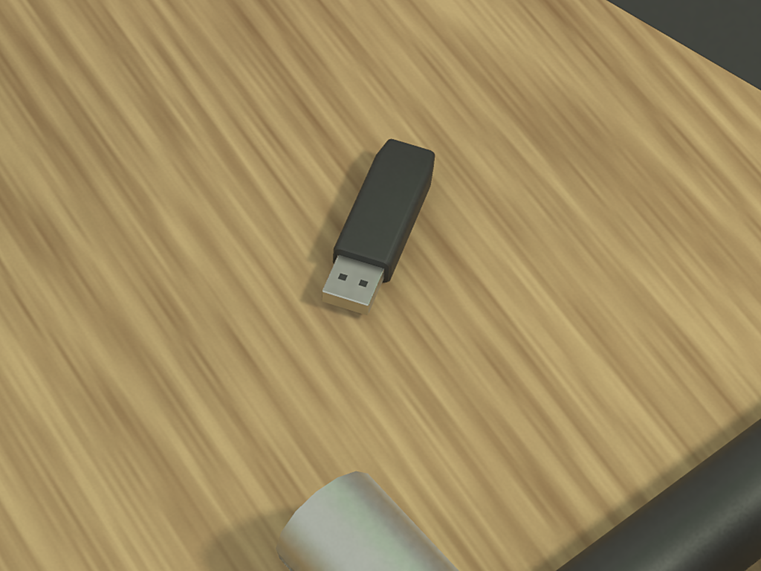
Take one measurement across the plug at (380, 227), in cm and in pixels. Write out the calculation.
True size ≈ 1.6 cm
Opposite edges: (349, 214), (407, 239)
Size in pixels = √((407 − 349)² + (239 − 214)²) = 63 px
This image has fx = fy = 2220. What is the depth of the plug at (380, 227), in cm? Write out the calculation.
Distance = focal length × true size / size in pixels = 2220 × 1.6 / 63 = 56.4 cm
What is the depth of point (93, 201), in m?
0.555
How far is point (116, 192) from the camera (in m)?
0.557
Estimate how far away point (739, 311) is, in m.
0.545
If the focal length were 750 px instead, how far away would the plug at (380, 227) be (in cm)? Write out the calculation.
Distance = focal length × true size / size in pixels = 750 × 1.6 / 63 = 19.0 cm
